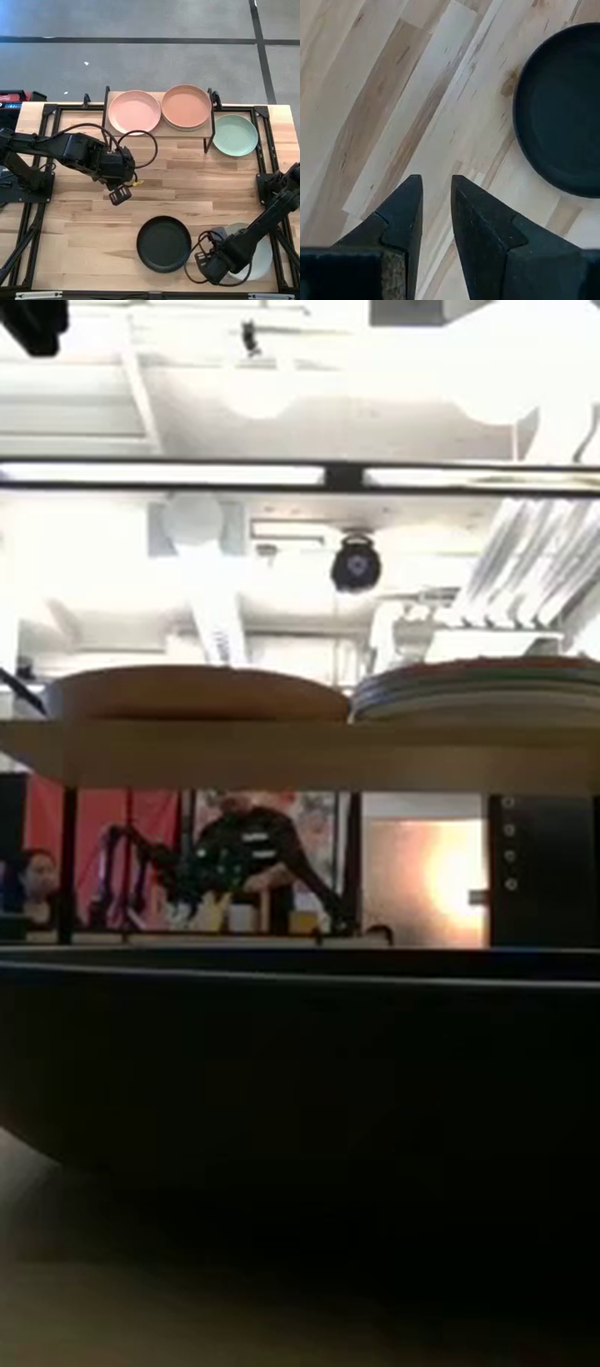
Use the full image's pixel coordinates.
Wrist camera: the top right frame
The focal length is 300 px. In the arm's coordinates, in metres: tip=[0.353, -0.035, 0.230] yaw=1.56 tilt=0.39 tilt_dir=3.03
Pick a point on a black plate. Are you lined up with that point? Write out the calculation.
Black plate: pixel (597, 107)
Where the gripper would land: (414, 161)
Error right in the picture ≈ 0.219 m
Error up in the picture ≈ 0.063 m
Picture right, in the arm's axes = (cos(yaw), sin(yaw)) = (cos(1.56), sin(1.56)) = (0.011, 1.000)
Picture up, in the arm's axes = (-sin(yaw), cos(yaw)) = (-1.000, 0.011)
Move = error right × picture right + error up × picture up = 0.219 × (0.011, 1.000) + 0.063 × (-1.000, 0.011) = (-0.061, 0.220) m
Target = tip + move = (0.353, -0.035) + (-0.061, 0.220) = (0.292, 0.185) m
Distance to move = √((-0.061)² + 0.220²) = 0.228 m
Lined up (within 0.02 m)? 0.228 ≥ 0.02, so no
